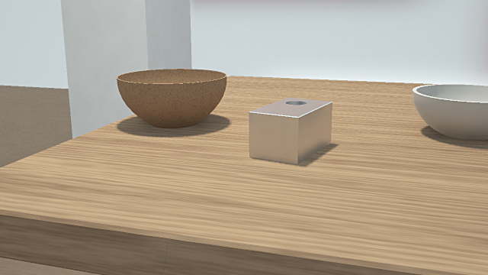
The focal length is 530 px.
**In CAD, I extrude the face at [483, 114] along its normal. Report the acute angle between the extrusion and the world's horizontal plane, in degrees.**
18°

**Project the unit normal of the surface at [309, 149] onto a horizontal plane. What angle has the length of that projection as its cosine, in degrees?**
0°

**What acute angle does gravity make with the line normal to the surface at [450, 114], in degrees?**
71°

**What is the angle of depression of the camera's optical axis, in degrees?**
14°

